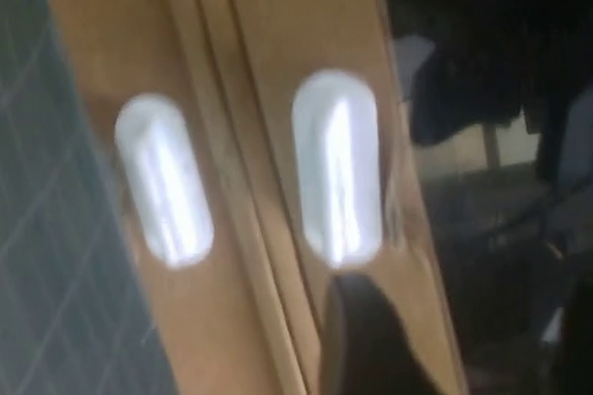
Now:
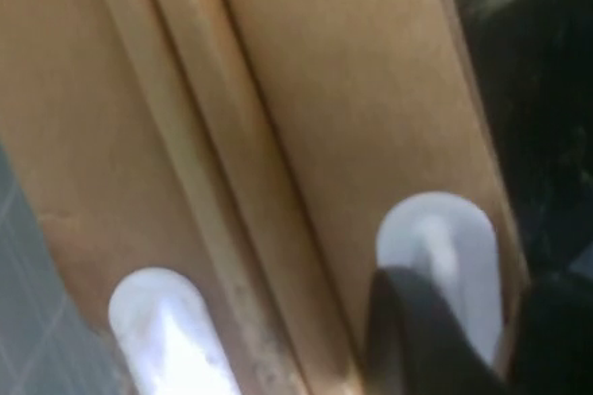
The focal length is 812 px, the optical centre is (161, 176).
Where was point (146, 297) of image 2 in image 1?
[144, 116]
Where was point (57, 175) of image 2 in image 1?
[86, 20]
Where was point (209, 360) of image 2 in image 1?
[185, 168]
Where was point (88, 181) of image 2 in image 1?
[109, 25]
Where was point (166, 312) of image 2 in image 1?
[158, 127]
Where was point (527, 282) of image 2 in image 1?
on the gripper
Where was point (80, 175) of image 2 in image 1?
[103, 21]
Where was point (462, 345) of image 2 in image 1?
on the gripper
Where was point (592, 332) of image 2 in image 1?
on the gripper
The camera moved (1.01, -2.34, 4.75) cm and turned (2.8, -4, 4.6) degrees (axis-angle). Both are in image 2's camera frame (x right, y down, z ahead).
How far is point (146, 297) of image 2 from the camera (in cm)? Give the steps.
Same point in image 1: (144, 116)
Lens distortion: small
Corrected for the turn = (144, 116) rotated by (-2.8, 4, -4.6) degrees = (197, 155)
Parallax in y = 155 - 297 = -142 px
Pixels from centre = 155 - 176 = -21 px
Depth = (focal length × move down - pixels from centre × move ahead) / parallax = (812 × (-2.34) - (-21) × 4.75) / (-142) = (-1900.08 - (-99.75)) / (-142) = -1800.33 / (-142) = 12.7 cm
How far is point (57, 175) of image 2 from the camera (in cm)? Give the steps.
Same point in image 1: (86, 20)
Lens distortion: small
Corrected for the turn = (86, 20) rotated by (-2.8, 4, -4.6) degrees = (133, 66)
Parallax in y = 66 - 175 = -109 px
Pixels from centre = 66 - 176 = -110 px
Depth = (focal length × move down - pixels from centre × move ahead) / parallax = (812 × (-2.34) - (-110) × 4.75) / (-109) = (-1900.08 - (-522.5)) / (-109) = -1377.58 / (-109) = 12.6 cm
